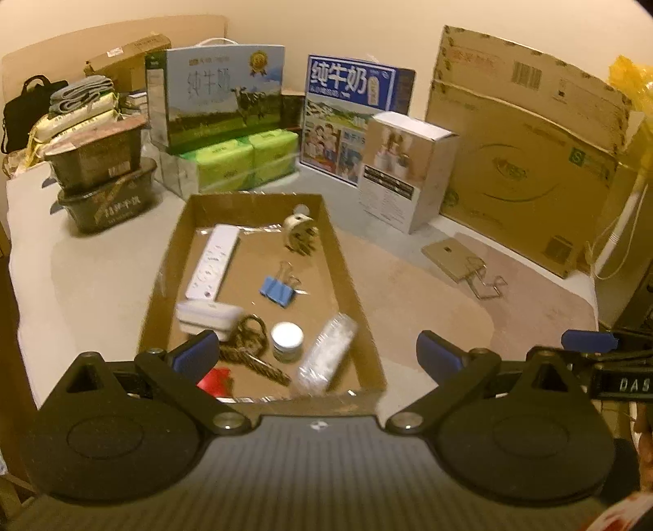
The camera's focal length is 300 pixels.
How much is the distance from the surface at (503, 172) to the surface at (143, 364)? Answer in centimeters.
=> approx 60.4cm
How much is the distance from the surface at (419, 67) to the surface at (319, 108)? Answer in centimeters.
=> approx 65.2cm
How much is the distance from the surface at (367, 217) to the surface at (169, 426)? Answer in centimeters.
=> approx 54.2cm
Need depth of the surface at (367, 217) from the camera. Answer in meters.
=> Close to 0.568m.
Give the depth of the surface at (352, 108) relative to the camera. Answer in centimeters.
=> Its depth is about 57.7cm.
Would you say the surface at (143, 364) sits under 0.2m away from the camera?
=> yes
